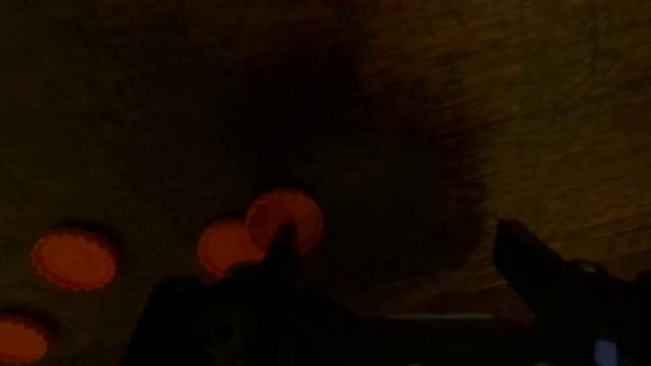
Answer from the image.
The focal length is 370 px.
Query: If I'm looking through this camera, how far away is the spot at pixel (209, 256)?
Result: 160 millimeters
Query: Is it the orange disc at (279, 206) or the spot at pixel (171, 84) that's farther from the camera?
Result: the orange disc at (279, 206)
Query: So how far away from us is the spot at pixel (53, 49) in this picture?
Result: 114 millimeters
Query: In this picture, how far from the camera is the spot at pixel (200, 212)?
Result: 153 millimeters
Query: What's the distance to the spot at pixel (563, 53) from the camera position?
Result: 129 millimeters
